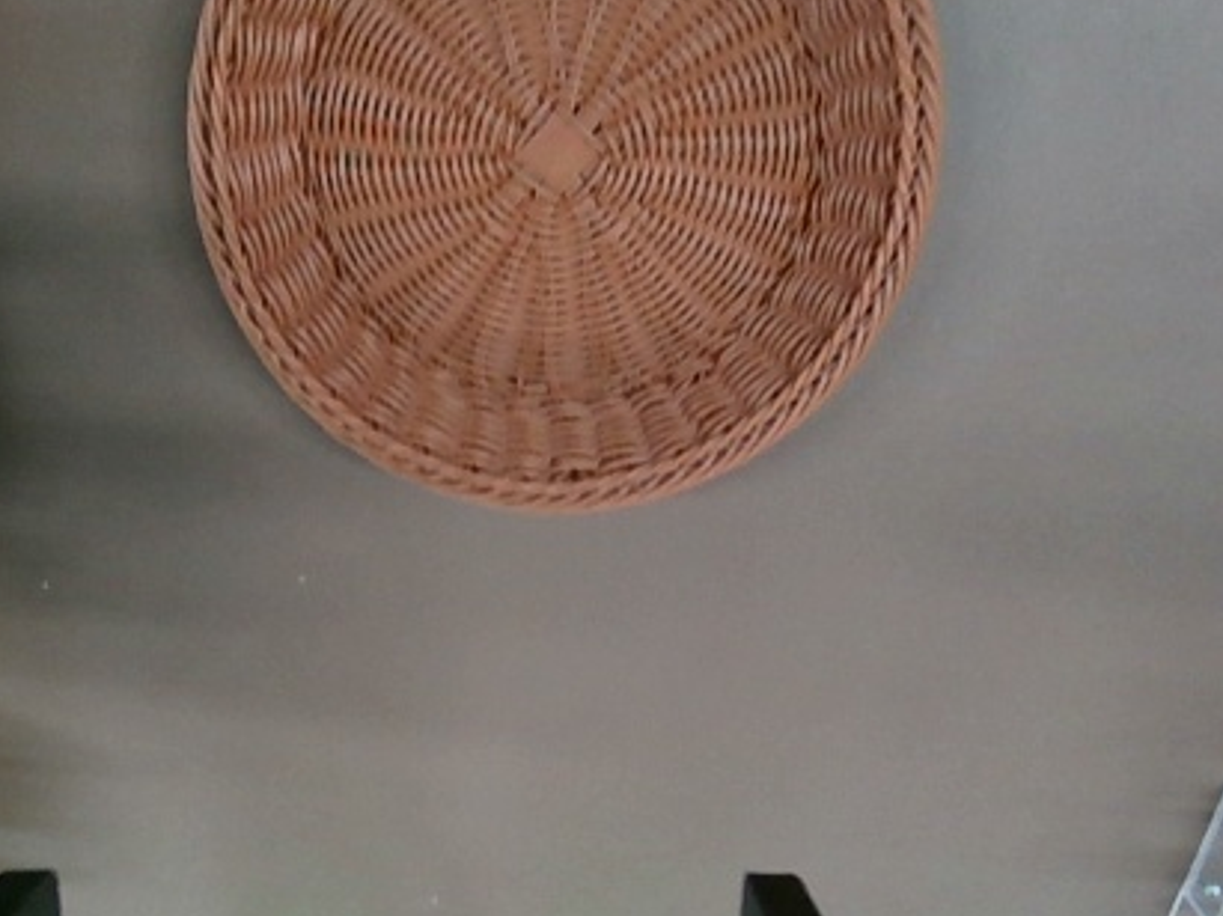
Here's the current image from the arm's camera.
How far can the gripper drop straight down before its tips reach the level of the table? about 39.5 centimeters
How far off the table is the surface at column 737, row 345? about 1.8 centimeters
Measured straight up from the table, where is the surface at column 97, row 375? about 0.0 centimeters
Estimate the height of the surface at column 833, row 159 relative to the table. about 1.8 centimeters
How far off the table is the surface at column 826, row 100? about 1.5 centimeters
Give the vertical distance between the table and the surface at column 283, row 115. about 1.6 centimeters
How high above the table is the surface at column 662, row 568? about 0.0 centimeters
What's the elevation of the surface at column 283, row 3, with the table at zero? about 2.9 centimeters
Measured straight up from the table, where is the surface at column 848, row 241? about 3.6 centimeters
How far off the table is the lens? about 52.5 centimeters
